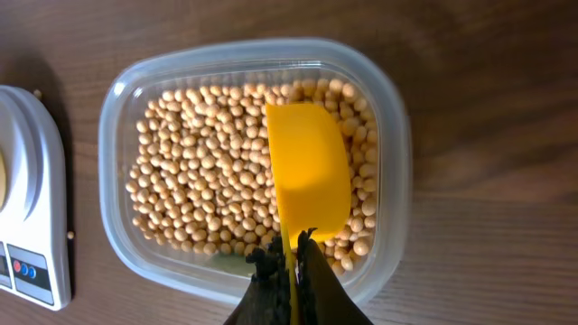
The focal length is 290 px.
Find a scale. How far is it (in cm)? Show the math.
Location: (34, 279)
Endpoints: (35, 97), (35, 302)
Span in pixels = 302 - 97 = 205 px
True span ≈ 21.0 cm
Distance from the camera = focal length * true span / span in pixels = 290 * 21.0 / 205 = 29.7 cm
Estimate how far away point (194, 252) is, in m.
0.164
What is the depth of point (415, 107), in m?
0.168
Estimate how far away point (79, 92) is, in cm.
28.0
